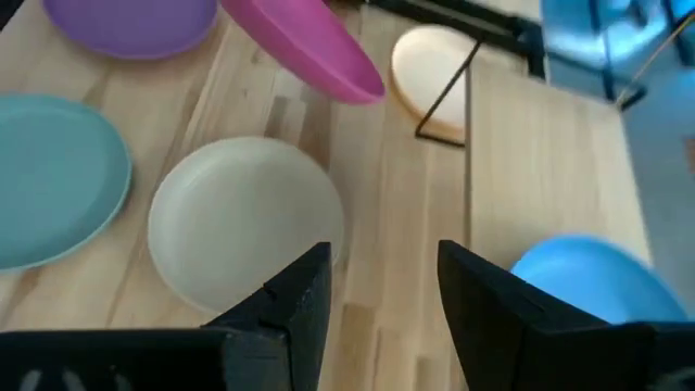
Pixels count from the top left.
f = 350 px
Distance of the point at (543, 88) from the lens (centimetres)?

39.4 centimetres

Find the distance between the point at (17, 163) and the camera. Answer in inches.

14.2 inches

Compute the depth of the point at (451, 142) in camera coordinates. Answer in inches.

20.5 inches

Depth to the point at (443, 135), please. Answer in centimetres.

52.2 centimetres

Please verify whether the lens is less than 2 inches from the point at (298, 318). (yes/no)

no

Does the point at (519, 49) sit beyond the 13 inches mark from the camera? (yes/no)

yes

